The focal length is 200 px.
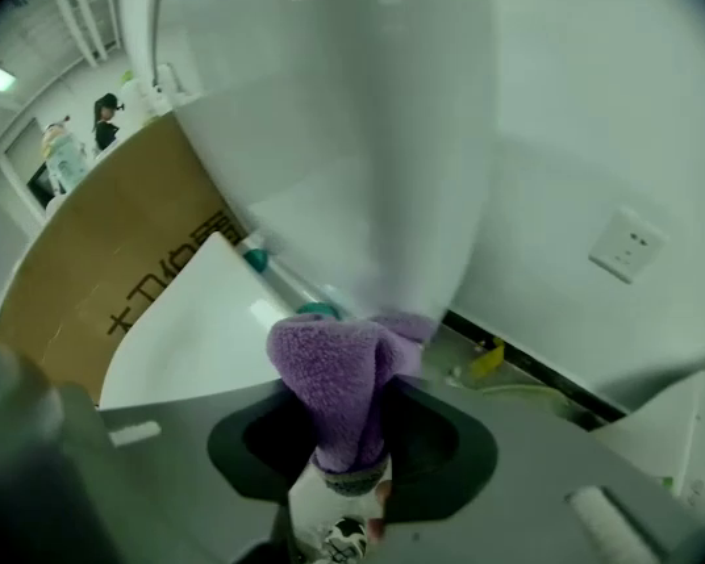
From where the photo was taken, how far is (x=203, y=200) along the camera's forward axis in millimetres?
288

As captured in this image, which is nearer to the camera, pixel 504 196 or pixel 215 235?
pixel 504 196

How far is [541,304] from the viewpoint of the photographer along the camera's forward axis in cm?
28.8

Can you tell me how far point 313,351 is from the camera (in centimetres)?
7.7

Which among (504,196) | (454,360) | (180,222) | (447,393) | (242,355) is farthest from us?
(454,360)

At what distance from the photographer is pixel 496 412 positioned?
52mm

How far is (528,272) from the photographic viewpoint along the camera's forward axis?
0.897 ft

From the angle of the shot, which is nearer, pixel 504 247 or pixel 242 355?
pixel 242 355

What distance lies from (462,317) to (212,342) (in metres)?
0.56

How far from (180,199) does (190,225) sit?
0.05 meters

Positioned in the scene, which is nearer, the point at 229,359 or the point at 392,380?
the point at 392,380

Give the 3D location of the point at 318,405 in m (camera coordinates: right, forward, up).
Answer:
(-0.014, 0.073, -0.050)

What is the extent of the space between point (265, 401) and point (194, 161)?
378mm

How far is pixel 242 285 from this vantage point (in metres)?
0.22

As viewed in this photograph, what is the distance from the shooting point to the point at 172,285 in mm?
282

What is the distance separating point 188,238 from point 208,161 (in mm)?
165

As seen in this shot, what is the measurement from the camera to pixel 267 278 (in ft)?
0.93

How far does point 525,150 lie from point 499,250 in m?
0.17

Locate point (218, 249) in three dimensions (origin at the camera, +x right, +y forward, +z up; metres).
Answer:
(-0.209, 0.276, 0.050)

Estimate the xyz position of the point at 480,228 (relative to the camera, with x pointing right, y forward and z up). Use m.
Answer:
(0.215, 0.291, 0.090)

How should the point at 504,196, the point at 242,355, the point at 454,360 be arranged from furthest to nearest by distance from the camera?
the point at 454,360 > the point at 504,196 > the point at 242,355

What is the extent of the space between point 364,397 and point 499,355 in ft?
1.87

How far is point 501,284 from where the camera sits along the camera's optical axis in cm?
33.4
